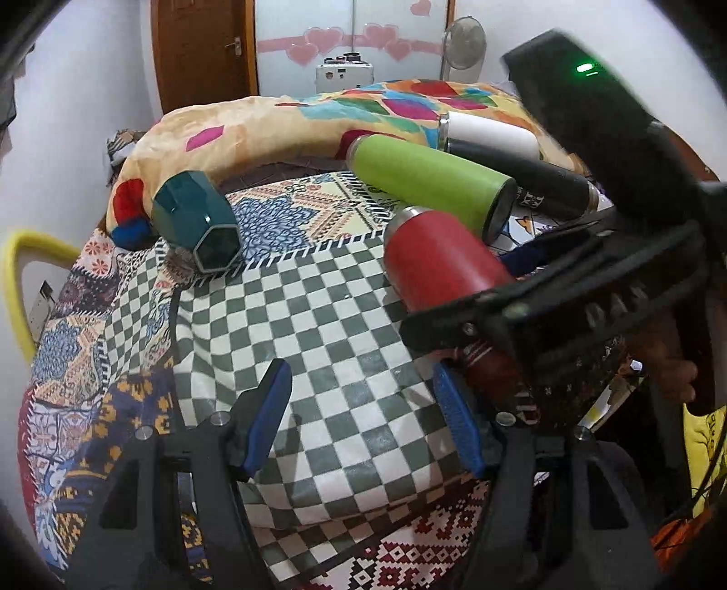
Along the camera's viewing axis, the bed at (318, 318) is 18.0 cm out.
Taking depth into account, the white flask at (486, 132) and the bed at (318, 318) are 30.2 cm apart.
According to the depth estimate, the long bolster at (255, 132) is 44.0 cm from the camera.
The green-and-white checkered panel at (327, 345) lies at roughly 16.6 cm from the camera.
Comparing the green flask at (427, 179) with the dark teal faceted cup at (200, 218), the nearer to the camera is the dark teal faceted cup.
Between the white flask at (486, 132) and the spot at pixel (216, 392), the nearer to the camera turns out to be the spot at pixel (216, 392).
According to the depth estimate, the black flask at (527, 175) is 25.0 cm from the camera.
